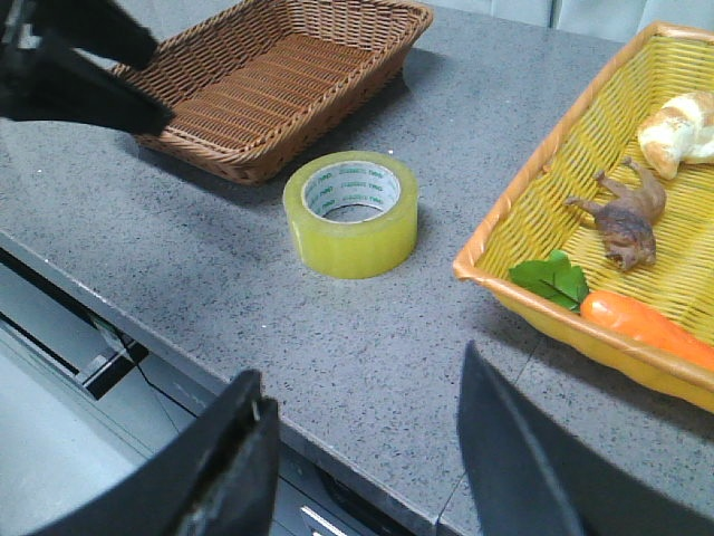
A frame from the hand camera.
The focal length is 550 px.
Is the tape positioned to the left or right of the gripper in this frame? Use a full sentence.
=> Compared with the jaws, the tape is off to the left.
What's the forward offset of the green leaf from the fingertips along the tool axis? Use a full sentence.
=> Ignoring sideways offset, the green leaf is ahead of the fingertips along the approach axis by 0.236 meters.
Is the small brown toy animal @ (623, 220) on the gripper's right or left side? Use a full sentence.
=> To grasp the small brown toy animal @ (623, 220), the jaws have to slide right.
What's the distance between the gripper's fingertips and the carrot? Use a full sentence.
=> Measured at the fingertips, my distance to the carrot is 0.282 meters.
How far left or right should I steer the arm to line up with the green leaf? Use a full sentence.
=> The left-right offset of the green leaf with respect to the end effector is 0.126 meters right.
Estimate the distance from the camera to the tape. Use a full sentence.
=> The distance between the lens and the tape is 0.424 meters.
The small brown toy animal @ (623, 220): how far in front of the fingers, along the direction the hand points? Use a full sentence.
=> The axial distance from the jaws to the small brown toy animal @ (623, 220) is 0.298 meters.
